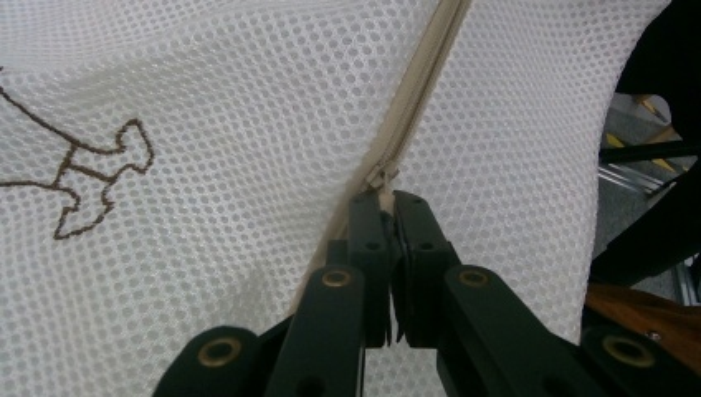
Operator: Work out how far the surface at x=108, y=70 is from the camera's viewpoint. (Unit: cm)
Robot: 14
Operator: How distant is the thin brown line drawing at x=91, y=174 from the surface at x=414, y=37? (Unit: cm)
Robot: 13
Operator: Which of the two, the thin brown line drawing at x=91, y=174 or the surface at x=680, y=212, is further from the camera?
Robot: surface at x=680, y=212
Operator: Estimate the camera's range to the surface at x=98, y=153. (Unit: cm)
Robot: 14
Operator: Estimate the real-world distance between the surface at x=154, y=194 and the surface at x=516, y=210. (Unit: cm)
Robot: 14
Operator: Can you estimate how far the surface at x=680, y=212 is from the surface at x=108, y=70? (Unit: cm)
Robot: 47
